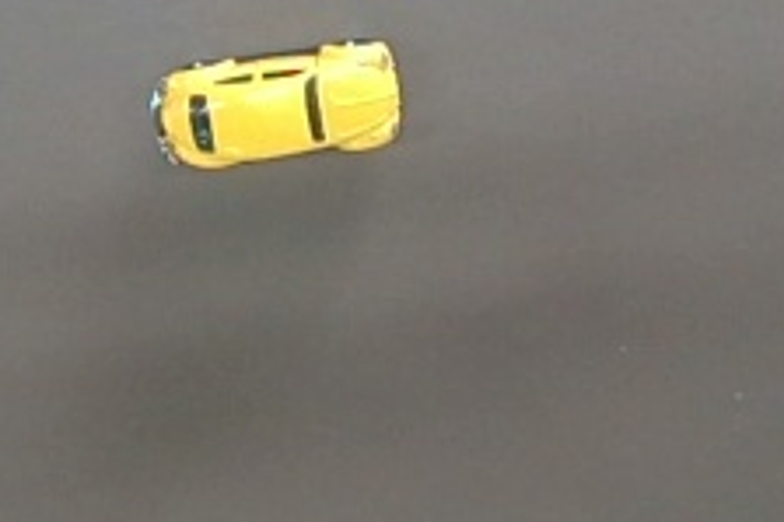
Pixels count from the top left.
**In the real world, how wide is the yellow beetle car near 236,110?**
1.8 inches

